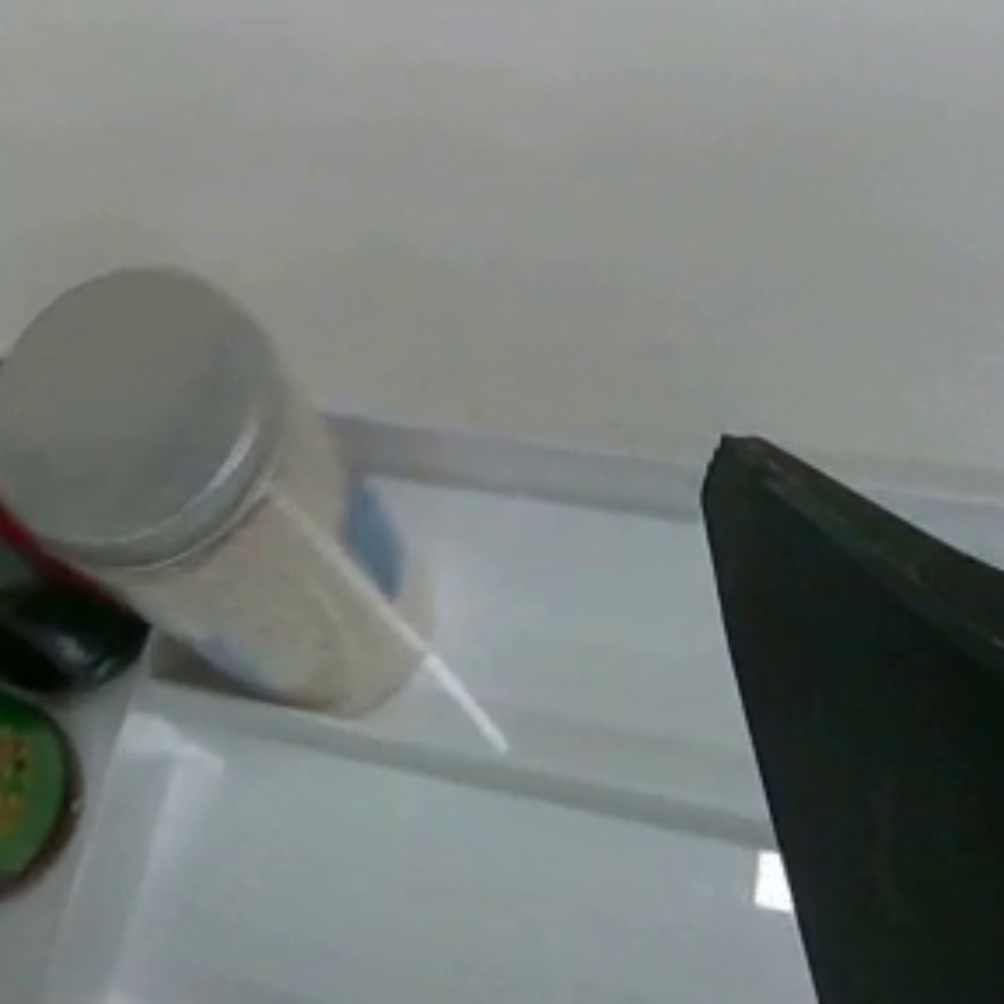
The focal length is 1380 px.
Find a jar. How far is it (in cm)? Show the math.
Pixel: (159, 453)
Edges: (122, 598), (310, 410)
Size in pixels = √((310 − 122)² + (598 − 410)²) = 266 px
Real size ≈ 5.1 cm
Depth = focal length × real size / size in pixels = 1380 × 5.1 / 266 = 26.5 cm
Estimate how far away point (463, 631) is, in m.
0.378
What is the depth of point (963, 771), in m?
0.086
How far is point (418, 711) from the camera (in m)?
0.370
